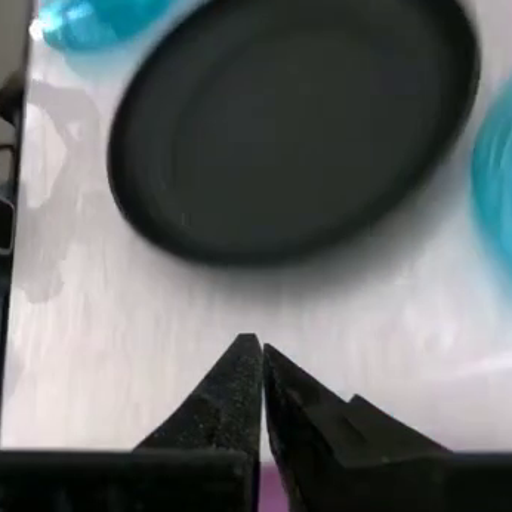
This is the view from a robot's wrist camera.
For the fingertips to be even with the black plate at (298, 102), the arm must advance 18 centimeters.
Measured in the wrist cam image, the black plate's vertical distance from the end effector's aim line is 5 centimeters up.
The off-center distance of the black plate from the gripper centerline is 4 centimeters to the right.
